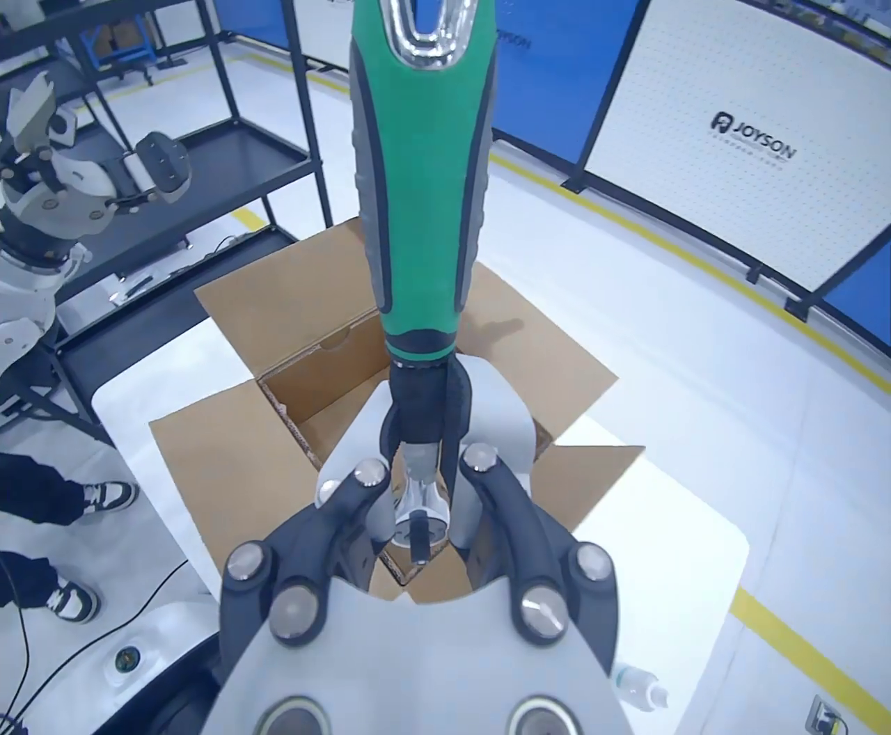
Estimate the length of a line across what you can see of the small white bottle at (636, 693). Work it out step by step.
True size ≈ 3.8 cm
Edges: (632, 706), (646, 671)
Apparent size = √((646 - 632)² + (706 - 671)²) = 38 px
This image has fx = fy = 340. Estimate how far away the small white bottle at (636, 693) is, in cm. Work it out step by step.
Depth = focal length × true size / apparent size = 340 × 3.8 / 38 = 34.0 cm
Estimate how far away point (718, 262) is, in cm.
183.6
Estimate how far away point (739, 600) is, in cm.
102.5
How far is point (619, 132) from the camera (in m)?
1.853
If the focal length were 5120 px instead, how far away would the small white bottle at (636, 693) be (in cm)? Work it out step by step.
Depth = focal length × true size / apparent size = 5120 × 3.8 / 38 = 512.0 cm
